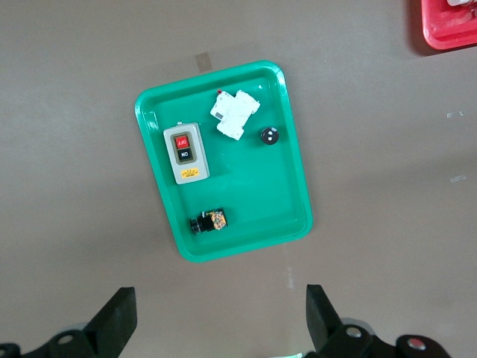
What's the fingertip-to-target distance if the target is the green tray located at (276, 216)?
41.5 cm
